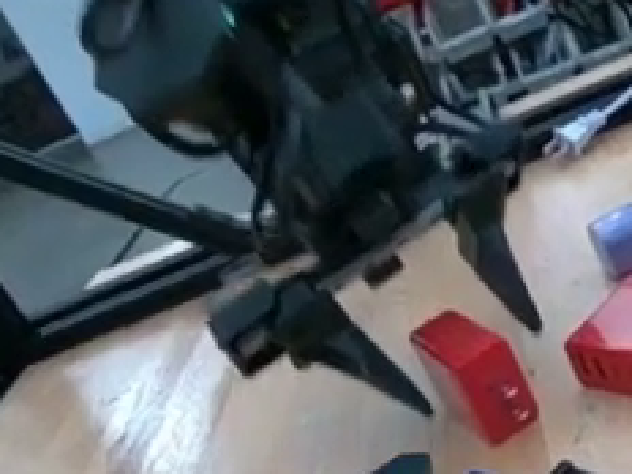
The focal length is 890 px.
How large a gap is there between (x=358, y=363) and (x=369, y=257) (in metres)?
0.05

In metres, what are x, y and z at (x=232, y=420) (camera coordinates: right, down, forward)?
(-0.047, 0.108, 0.532)

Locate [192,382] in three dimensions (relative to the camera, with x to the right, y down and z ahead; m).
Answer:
(-0.079, 0.098, 0.611)

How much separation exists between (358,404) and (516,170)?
15.1cm

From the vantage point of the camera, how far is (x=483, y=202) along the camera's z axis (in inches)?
16.84

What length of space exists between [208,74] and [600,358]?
0.681 feet

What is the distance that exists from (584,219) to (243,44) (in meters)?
0.25

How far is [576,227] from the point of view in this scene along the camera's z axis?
550 millimetres

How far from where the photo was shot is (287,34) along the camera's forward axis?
419 mm

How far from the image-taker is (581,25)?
2.27 m

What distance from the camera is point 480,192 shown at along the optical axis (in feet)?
1.40

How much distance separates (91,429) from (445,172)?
31.4 cm

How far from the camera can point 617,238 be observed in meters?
0.45

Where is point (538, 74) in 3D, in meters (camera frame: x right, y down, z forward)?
(0.581, -0.427, 2.297)

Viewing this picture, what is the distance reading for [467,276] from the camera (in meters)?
0.56

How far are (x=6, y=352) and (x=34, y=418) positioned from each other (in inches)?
4.73

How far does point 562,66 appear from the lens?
2.24m

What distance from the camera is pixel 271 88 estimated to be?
42.5cm
